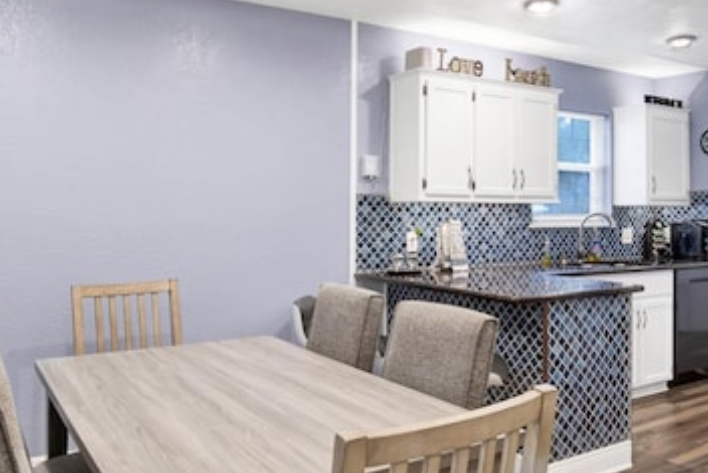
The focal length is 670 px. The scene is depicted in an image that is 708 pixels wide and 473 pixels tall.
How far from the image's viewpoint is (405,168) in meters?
4.10

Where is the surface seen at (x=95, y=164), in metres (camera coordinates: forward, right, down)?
(3.39, -1.26, -0.36)

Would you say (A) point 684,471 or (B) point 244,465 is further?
(A) point 684,471

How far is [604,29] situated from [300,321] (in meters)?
2.58

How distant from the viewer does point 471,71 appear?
421 centimetres

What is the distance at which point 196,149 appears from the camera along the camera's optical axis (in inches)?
143

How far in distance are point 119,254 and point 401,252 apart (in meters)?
1.71

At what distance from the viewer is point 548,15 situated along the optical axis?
12.4 feet

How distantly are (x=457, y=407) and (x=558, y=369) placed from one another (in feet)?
4.51

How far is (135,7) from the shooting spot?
346 centimetres

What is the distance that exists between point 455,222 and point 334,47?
133 cm

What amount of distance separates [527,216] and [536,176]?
465 mm

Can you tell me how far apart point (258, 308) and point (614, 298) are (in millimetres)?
1912

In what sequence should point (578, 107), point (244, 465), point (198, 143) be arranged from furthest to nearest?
point (578, 107) → point (198, 143) → point (244, 465)

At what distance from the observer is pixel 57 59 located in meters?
3.29

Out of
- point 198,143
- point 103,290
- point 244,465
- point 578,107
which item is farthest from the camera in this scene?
point 578,107

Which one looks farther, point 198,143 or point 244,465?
point 198,143

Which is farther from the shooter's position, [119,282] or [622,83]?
[622,83]

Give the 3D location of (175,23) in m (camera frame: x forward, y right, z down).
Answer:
(3.56, -0.92, -1.12)

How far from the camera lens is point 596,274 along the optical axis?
4459 millimetres

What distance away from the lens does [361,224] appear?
4164 millimetres

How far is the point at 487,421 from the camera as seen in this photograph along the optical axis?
3.72ft

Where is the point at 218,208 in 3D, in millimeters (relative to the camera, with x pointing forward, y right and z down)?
(3696, -724, -156)
